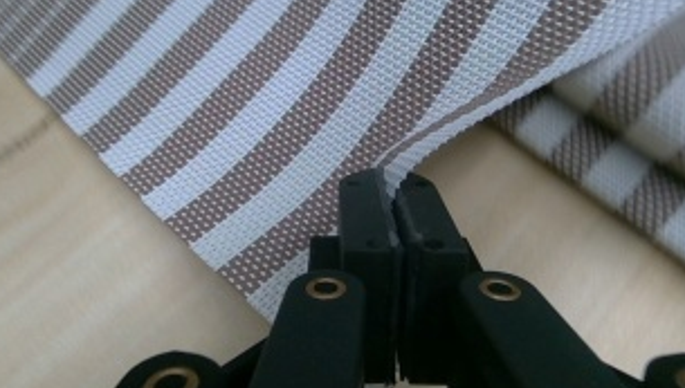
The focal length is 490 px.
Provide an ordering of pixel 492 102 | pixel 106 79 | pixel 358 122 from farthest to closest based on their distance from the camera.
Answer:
pixel 106 79, pixel 358 122, pixel 492 102

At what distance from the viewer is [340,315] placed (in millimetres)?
65

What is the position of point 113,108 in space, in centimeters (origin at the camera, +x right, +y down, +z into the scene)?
(-7.4, -2.8, 15.5)

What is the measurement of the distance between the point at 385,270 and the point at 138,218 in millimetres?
91

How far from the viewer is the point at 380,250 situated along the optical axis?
0.08 metres

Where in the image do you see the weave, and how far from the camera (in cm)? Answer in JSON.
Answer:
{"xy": [335, 77], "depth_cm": 14.4}

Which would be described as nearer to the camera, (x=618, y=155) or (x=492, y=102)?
(x=492, y=102)

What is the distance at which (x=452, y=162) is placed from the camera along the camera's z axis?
14.7 cm

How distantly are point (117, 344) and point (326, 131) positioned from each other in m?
0.08

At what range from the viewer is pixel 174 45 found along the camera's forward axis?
0.16 meters

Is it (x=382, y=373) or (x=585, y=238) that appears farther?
(x=585, y=238)

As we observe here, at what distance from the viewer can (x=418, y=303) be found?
77 mm

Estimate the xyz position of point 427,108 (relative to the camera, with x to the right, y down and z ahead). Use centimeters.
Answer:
(2.2, -2.2, 12.7)

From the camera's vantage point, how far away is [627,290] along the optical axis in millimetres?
131

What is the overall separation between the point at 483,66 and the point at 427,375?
0.08 meters

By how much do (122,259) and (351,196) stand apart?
7.7cm

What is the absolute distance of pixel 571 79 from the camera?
12.2cm

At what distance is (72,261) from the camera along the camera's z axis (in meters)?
0.14
